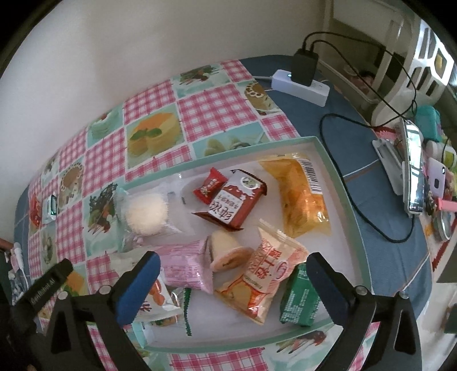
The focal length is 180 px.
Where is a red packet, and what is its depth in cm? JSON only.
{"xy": [213, 183], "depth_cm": 21.2}
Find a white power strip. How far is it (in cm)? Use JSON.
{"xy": [316, 93], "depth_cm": 25.1}
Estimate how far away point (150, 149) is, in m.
0.27
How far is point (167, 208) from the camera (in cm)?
20.5
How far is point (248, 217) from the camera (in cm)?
20.9
